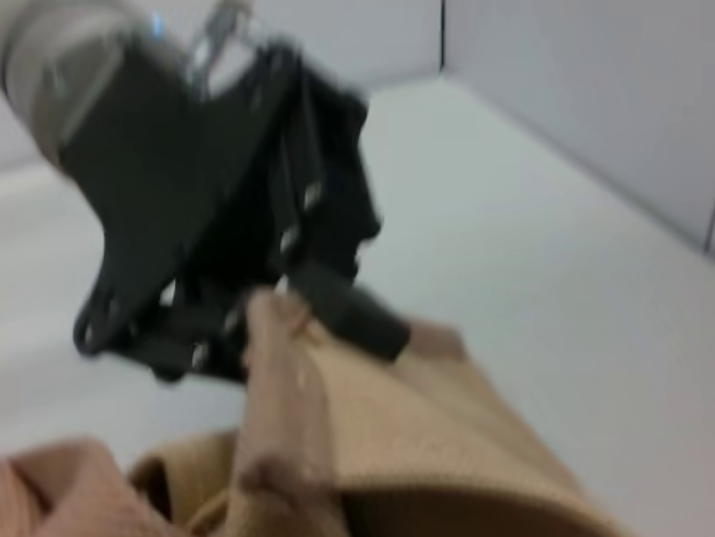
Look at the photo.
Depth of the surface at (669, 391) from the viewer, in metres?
Estimated at 0.54 m.
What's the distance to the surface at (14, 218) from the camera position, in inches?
About 29 in from the camera.
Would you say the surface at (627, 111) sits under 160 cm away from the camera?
Yep.
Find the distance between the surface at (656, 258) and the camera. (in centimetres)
Maybe 65 cm.
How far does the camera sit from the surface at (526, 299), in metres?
0.61 m, roughly.
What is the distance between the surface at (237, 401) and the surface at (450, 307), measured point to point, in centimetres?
Somewhere around 17 cm.
